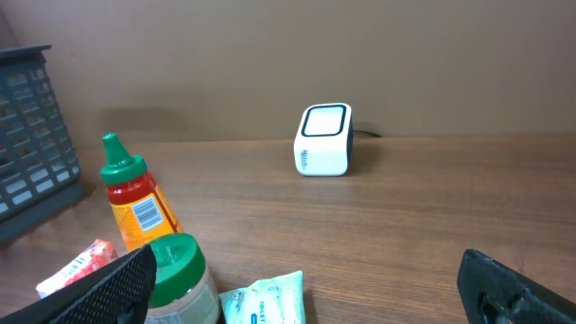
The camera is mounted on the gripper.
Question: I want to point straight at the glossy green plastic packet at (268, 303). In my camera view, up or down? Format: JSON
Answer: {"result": "down"}

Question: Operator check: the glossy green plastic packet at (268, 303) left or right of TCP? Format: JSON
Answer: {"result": "left"}

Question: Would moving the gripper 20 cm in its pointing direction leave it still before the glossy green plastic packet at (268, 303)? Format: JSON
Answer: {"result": false}

